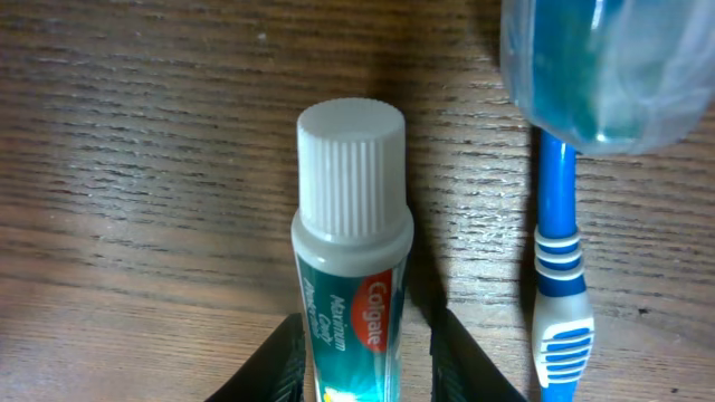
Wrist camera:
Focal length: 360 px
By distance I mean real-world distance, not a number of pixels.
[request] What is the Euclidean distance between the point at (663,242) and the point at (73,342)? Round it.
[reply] ~17 cm
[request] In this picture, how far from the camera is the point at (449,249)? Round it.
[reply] ~8 cm
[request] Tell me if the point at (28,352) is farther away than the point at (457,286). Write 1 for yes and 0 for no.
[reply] 1
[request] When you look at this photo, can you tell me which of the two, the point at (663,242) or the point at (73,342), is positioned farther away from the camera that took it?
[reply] The point at (73,342)
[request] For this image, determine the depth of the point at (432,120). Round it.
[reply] ~7 cm
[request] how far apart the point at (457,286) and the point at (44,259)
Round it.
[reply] ~11 cm
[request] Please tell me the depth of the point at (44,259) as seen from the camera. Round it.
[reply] ~10 cm
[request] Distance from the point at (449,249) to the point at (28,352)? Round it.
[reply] ~14 cm
